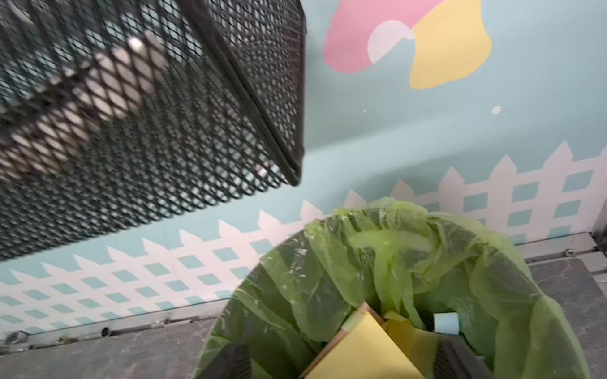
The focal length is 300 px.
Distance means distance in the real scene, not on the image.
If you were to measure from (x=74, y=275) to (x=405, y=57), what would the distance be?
1.899ft

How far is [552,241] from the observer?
392mm

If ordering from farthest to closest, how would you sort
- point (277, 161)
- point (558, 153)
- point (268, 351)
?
point (558, 153) > point (268, 351) > point (277, 161)

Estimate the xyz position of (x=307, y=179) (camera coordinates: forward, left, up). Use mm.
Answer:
(360, -7, 11)

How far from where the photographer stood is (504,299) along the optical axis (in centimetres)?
15.4

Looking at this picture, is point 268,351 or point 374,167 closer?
point 268,351

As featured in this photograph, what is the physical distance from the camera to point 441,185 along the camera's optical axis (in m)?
0.350

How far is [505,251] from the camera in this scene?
0.153 metres

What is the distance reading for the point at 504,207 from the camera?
0.366m

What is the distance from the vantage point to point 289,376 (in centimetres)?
23.9

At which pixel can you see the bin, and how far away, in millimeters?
[407,218], 197 millimeters

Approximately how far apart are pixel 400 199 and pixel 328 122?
13.9 centimetres

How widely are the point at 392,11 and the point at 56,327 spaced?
2.624 ft

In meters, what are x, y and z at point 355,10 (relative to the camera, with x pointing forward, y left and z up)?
(0.238, -0.043, 0.132)

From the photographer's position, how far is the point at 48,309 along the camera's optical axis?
61.2 cm

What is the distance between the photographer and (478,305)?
18.6cm

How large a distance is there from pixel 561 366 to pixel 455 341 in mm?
82

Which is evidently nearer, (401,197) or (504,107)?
(504,107)
